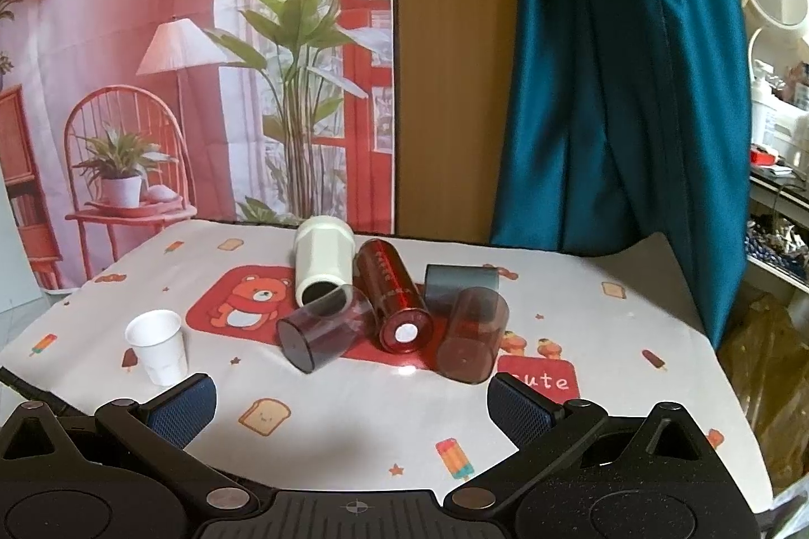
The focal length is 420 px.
If the image is cropped to the columns between its left edge and the grey cup @ [460, 279]'s center, is the cream cup @ [323, 260]'s center inside the crop?
Yes.

Sweeping across the image from its right edge, which of the cream cup @ [323, 260] or the grey cup @ [460, 279] would the gripper draw level with first?
The grey cup.

